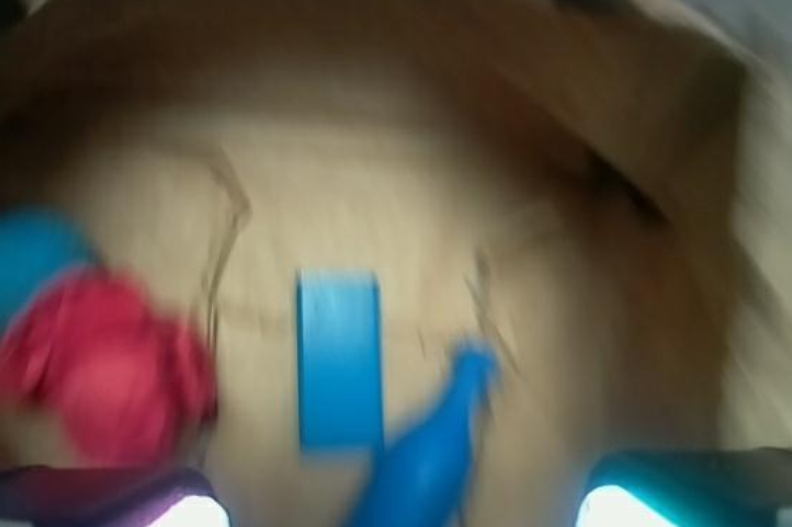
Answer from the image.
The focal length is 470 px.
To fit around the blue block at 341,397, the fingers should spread 3 cm.
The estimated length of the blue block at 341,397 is 6 cm.
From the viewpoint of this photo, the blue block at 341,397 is 16 cm away.
